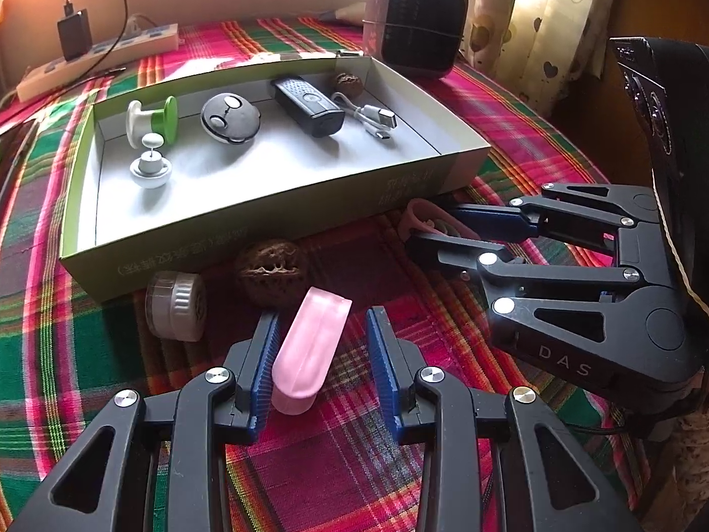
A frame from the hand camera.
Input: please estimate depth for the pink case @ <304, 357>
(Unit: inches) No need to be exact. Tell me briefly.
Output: 4 inches from the camera.
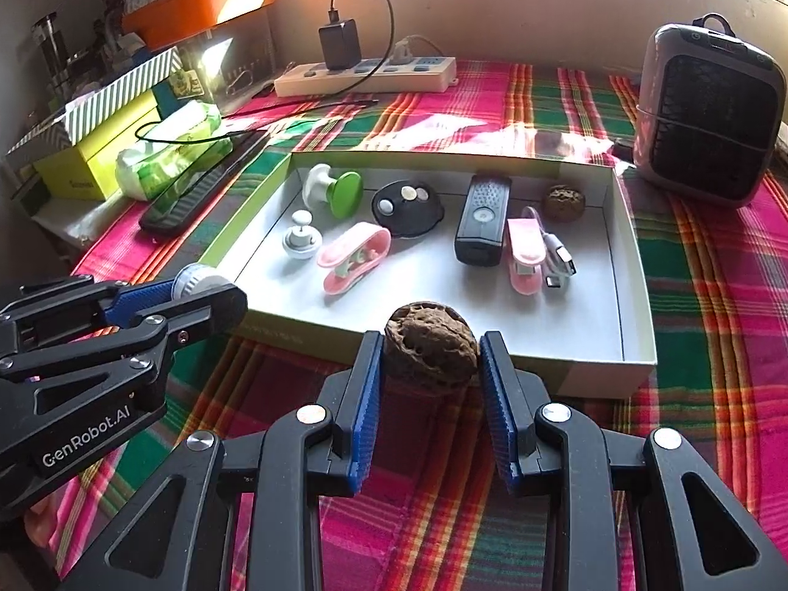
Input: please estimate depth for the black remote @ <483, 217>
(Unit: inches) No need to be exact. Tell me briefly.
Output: 9 inches from the camera.
